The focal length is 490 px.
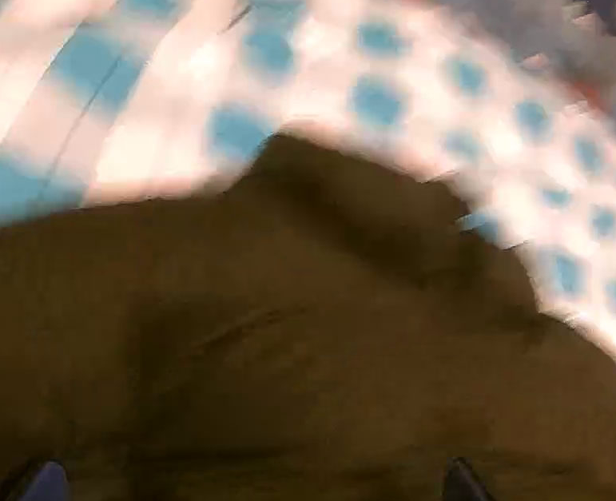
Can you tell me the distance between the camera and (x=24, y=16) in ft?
0.808

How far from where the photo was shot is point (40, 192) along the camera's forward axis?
0.706ft

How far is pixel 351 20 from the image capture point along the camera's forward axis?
499 mm

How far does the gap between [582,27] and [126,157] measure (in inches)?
36.71

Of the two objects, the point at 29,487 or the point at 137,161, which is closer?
the point at 29,487

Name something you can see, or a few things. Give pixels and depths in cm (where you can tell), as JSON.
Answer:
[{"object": "blue-and-white checked bed cover", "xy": [128, 29], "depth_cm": 30.6}, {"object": "large dark puffy jacket", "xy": [224, 381]}]

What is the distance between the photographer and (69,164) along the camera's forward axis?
23.5 centimetres

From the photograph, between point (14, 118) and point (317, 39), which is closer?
point (14, 118)

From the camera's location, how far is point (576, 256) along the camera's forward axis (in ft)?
1.602

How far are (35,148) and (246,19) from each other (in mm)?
270

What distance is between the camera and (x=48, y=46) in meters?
0.253

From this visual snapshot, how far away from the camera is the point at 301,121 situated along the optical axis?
1.260 feet

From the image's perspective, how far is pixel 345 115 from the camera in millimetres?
419

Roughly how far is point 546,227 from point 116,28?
442 mm

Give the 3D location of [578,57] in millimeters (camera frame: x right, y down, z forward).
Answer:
(557, -411, 850)

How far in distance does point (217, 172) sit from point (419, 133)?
236 mm

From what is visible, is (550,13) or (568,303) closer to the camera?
(568,303)

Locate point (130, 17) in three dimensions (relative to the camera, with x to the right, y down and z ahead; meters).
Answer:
(-0.121, -0.173, 0.312)
